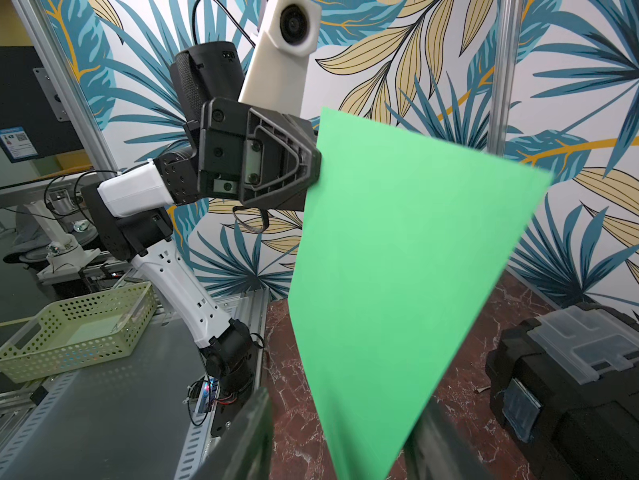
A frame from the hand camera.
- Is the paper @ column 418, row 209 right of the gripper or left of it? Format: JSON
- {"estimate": "right"}
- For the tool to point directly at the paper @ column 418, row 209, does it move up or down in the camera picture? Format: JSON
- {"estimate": "up"}
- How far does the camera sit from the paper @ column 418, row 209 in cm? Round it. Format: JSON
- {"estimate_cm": 7}
